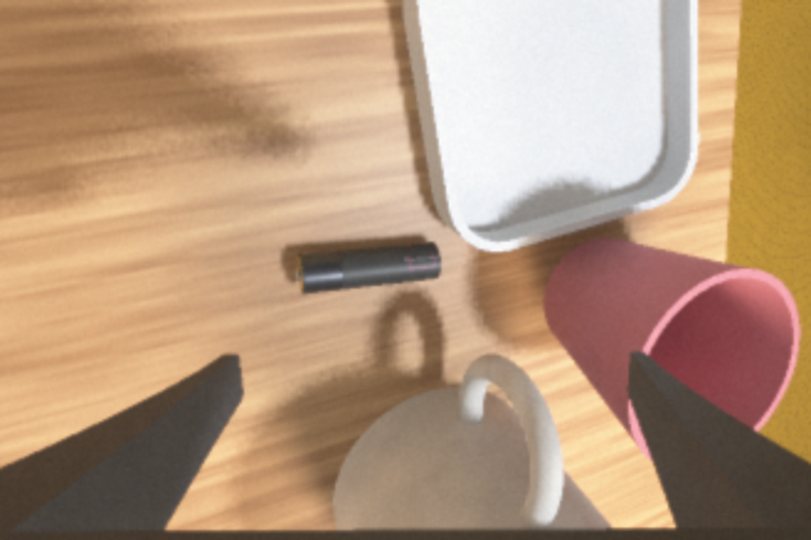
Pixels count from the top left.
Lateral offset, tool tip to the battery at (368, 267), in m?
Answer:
Close to 0.031 metres to the left.
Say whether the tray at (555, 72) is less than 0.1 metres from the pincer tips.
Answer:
Nope
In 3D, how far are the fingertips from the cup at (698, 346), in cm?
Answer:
About 16.8 centimetres straight-line.
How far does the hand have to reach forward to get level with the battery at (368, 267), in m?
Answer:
Around 0.091 metres forward.
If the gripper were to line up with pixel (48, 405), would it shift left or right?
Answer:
Pixel (48, 405)? left.
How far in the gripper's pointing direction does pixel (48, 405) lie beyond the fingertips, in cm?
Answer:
Looks like 6.4 centimetres.
